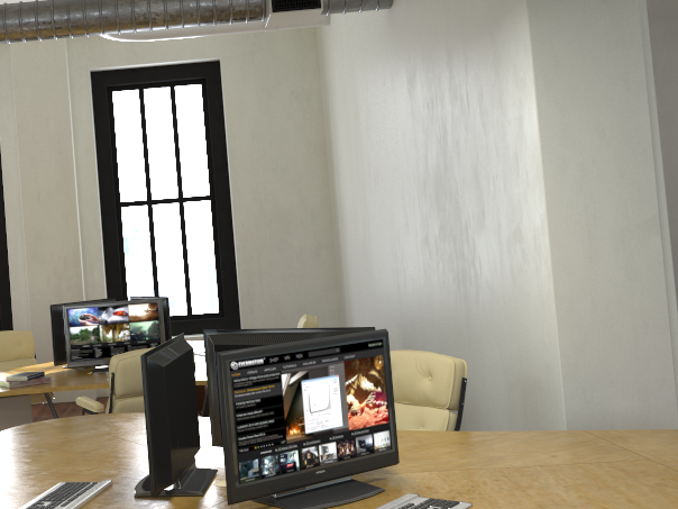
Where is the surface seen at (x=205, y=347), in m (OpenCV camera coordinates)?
(-0.58, 0.41, 4.37)

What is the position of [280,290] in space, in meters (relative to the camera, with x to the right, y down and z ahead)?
(-0.70, 0.43, 12.02)

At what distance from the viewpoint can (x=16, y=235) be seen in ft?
37.8

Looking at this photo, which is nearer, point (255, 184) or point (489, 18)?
point (489, 18)

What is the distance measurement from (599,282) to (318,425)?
2204 mm

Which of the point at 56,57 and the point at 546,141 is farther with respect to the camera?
the point at 56,57

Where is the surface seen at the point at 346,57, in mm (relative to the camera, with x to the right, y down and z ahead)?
(64, -1987, 10278)

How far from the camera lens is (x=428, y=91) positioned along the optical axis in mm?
7273

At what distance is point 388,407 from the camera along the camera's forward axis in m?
3.87

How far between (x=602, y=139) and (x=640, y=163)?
0.22 metres

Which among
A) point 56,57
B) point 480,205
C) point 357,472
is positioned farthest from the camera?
point 56,57

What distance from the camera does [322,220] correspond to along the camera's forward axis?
12094mm

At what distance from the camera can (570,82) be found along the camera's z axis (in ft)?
17.4

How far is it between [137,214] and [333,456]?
16014 millimetres

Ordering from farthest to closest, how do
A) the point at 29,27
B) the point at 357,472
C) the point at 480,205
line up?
the point at 29,27, the point at 480,205, the point at 357,472

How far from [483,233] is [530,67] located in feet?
4.27

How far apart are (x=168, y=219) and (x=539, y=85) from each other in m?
14.8

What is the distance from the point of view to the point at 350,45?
998 centimetres

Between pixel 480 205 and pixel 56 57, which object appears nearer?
pixel 480 205

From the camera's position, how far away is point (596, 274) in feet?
17.5

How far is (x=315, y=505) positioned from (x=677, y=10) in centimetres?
1074

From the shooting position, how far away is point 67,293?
1139 cm

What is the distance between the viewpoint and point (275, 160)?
12.0m
